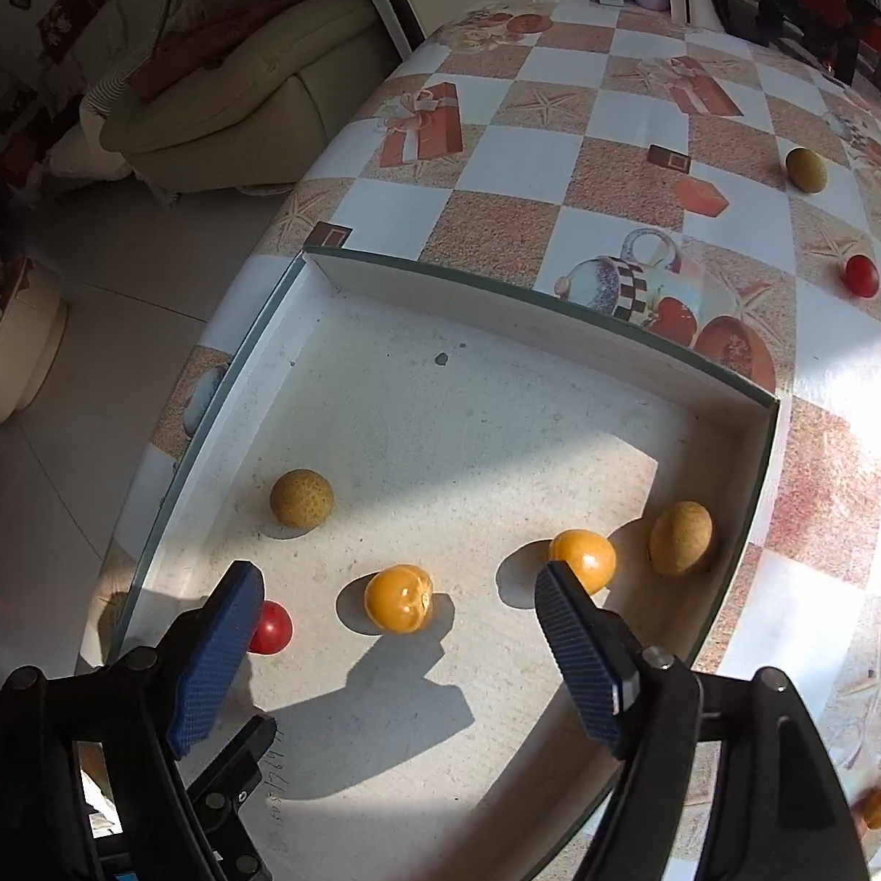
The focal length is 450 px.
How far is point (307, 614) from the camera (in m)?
0.179
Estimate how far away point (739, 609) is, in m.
0.123
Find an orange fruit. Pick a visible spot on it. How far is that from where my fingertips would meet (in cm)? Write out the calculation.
Where the fingertips would meet: at (401, 575), depth ≈ 12.9 cm
Orange fruit: at (399, 598), depth ≈ 14.6 cm
Ahead = object depth - fingertip depth = 14.6 - 12.9 = 1.7 cm
Right of the fingertips ≈ -0.1 cm
Down from the fingertips ≈ 1.3 cm
Distance = sqrt(ahead^2 + right^2 + down^2) = sqrt(1.7^2 + (-0.1)^2 + 1.3^2) = 2.1 cm
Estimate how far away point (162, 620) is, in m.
0.202
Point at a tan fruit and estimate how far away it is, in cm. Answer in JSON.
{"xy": [680, 538], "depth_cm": 11.9}
